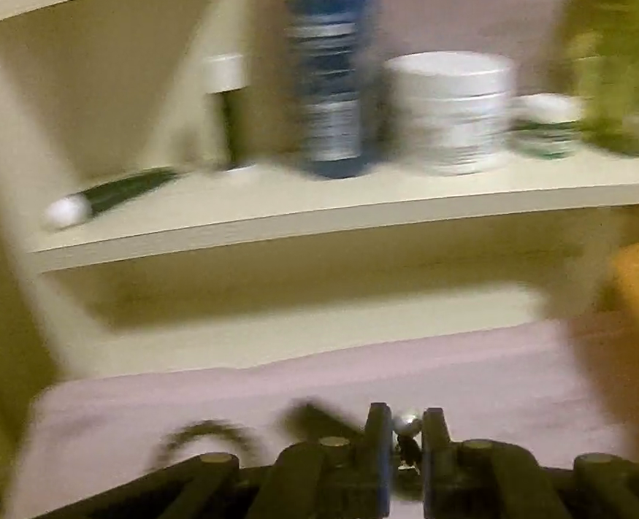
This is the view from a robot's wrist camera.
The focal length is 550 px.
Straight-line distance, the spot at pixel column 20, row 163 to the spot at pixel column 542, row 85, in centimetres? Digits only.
30.6
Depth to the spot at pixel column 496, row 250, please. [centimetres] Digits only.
38.3
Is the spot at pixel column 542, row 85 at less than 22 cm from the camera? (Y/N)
N.
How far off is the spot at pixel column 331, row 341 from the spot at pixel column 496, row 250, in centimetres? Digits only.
14.5
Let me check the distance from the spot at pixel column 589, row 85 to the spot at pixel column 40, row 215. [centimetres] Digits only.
33.1
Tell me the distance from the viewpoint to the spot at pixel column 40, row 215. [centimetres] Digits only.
26.7
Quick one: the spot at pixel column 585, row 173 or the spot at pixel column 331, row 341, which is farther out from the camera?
spot at pixel column 331, row 341
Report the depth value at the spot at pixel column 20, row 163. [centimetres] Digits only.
24.8
